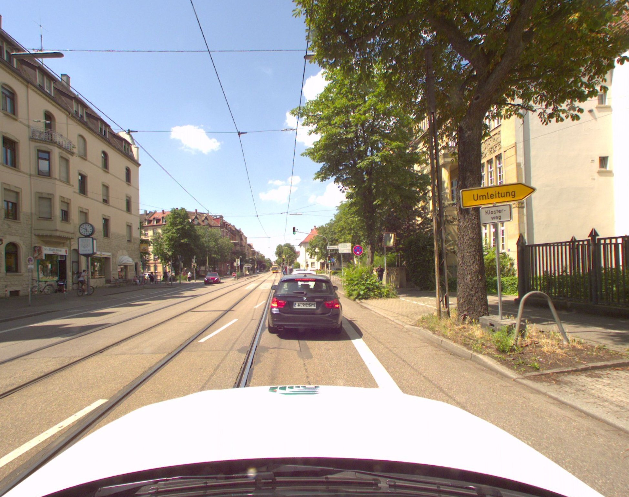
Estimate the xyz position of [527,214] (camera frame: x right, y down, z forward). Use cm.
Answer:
(1238, -190, 1970)

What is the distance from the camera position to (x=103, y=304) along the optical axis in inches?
663

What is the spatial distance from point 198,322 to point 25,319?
26.7 feet

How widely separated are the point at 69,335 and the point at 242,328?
14.6 ft

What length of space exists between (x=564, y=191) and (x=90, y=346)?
24561 mm

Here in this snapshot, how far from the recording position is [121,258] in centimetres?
3299

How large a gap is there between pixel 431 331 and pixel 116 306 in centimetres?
1513

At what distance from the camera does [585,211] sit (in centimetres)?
2025

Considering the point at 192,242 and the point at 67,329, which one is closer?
the point at 67,329

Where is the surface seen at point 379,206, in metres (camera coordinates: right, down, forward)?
(3.42, -2.24, 17.62)

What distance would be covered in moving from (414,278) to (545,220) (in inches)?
334

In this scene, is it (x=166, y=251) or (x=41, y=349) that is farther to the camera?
(x=166, y=251)

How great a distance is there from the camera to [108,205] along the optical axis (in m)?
31.4

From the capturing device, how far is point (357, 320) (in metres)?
9.43

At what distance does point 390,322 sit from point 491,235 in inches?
644

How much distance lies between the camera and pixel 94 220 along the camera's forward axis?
28808mm

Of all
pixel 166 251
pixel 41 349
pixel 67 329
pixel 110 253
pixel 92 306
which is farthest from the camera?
pixel 166 251

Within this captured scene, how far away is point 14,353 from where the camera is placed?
572cm

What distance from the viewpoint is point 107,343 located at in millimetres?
6429

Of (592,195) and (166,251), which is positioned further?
(166,251)

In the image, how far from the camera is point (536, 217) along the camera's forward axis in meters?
19.8

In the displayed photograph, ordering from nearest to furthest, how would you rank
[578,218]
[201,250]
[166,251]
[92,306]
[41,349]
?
[41,349], [92,306], [578,218], [166,251], [201,250]

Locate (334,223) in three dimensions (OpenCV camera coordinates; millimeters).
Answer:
(3179, -4314, 56876)
